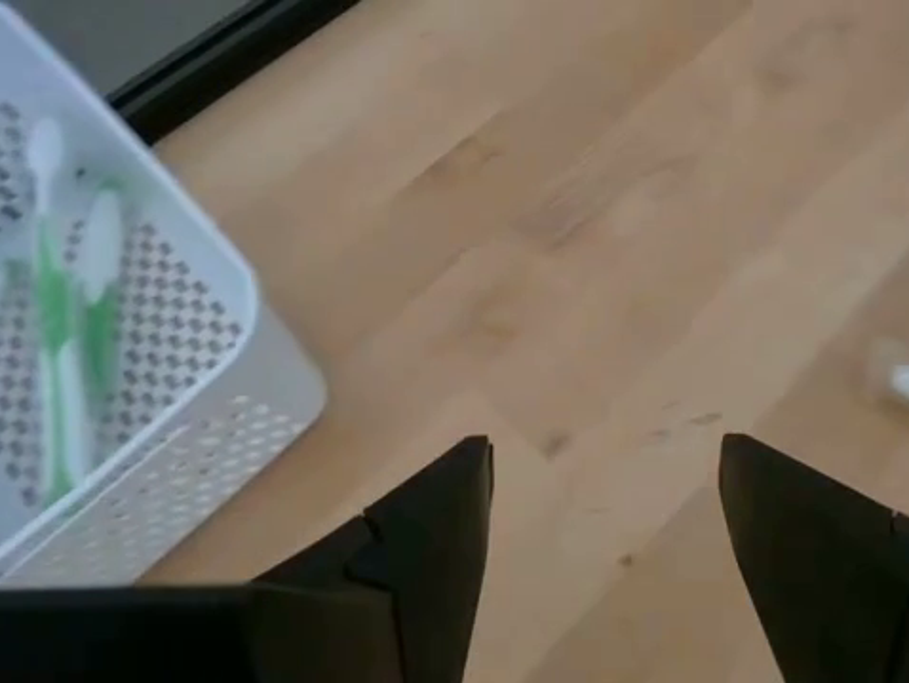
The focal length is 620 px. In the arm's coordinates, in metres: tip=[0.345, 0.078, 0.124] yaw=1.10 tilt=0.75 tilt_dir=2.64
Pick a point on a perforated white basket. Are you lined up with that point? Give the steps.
Perforated white basket: pixel (217, 381)
Where the gripper would land if lowered vertically: (566, 536)
Gap right in the picture ≈ -0.100 m
Gap up in the picture ≈ 0.032 m
Picture right, in the arm's axes = (cos(yaw), sin(yaw)) = (cos(1.10), sin(1.10)) = (0.454, 0.891)
Picture up, in the arm's axes = (-sin(yaw), cos(yaw)) = (-0.891, 0.454)
Move = gap right × picture right + gap up × picture up = -0.100 × (0.454, 0.891) + 0.032 × (-0.891, 0.454) = (-0.074, -0.075) m
Goal = tip + move = (0.345, 0.078) + (-0.074, -0.075) = (0.271, 0.003) m
Distance to move = √((-0.074)² + (-0.075)²) = 0.105 m
Lined up (within 0.02 m)? 0.105 ≥ 0.02, so no
